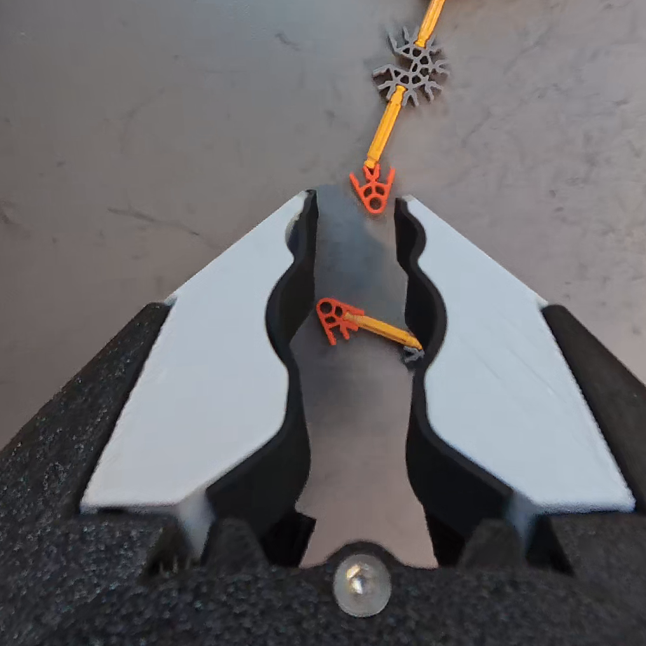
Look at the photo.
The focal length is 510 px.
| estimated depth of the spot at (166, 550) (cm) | 6.5 |
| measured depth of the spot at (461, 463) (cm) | 7.0 |
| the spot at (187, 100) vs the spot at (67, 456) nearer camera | spot at (67, 456) |
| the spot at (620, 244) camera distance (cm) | 14.7 |
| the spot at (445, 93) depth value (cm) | 14.3 |
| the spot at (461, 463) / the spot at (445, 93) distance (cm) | 11.6 |
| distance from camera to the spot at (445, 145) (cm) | 14.6 |
